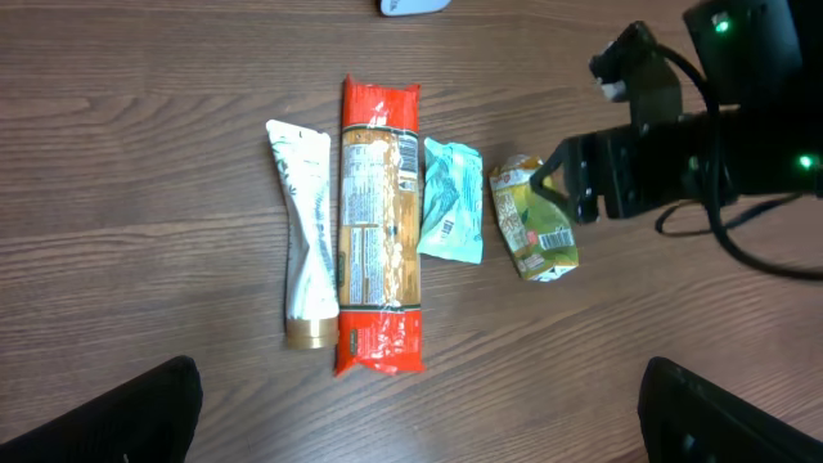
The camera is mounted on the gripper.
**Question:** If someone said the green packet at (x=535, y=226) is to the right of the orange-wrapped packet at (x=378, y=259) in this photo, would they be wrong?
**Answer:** no

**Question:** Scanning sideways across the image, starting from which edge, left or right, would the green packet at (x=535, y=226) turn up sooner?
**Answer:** right

